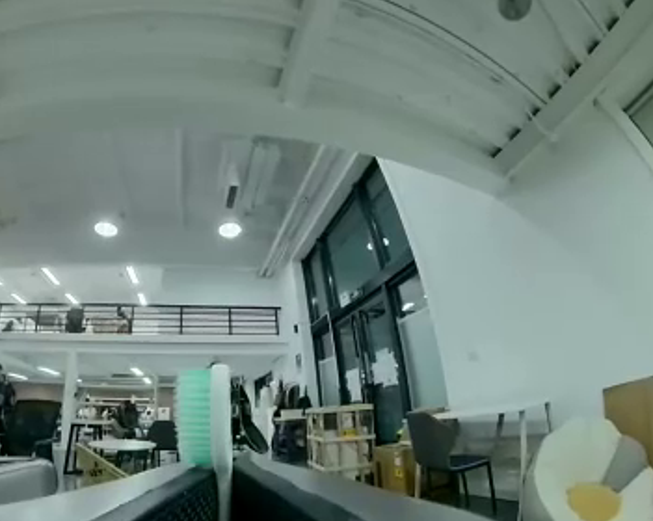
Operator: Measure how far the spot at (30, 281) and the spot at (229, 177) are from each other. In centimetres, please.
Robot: roughly 601.5 centimetres
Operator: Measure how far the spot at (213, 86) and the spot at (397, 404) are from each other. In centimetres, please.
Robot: roughly 394.8 centimetres
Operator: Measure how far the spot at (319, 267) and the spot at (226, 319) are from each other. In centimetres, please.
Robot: roughly 252.0 centimetres
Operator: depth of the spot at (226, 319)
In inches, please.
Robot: The spot at (226, 319) sits about 246.8 inches away.
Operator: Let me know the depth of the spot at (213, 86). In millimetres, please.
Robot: It's 1334 millimetres away.
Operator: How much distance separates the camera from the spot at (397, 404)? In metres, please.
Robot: The camera is 3.611 metres from the spot at (397, 404).
